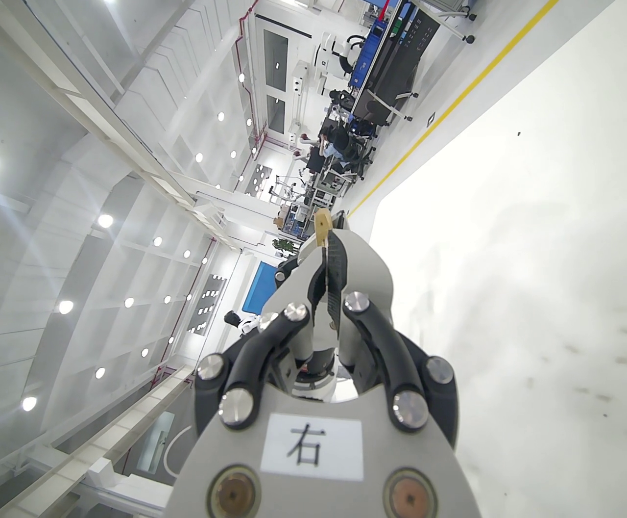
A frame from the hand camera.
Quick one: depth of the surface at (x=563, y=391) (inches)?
approximately 6 in

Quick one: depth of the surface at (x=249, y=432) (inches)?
approximately 2 in

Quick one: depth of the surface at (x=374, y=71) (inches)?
approximately 105 in

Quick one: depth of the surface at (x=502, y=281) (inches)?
approximately 9 in

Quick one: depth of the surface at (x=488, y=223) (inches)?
approximately 10 in

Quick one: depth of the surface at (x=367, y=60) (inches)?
approximately 98 in

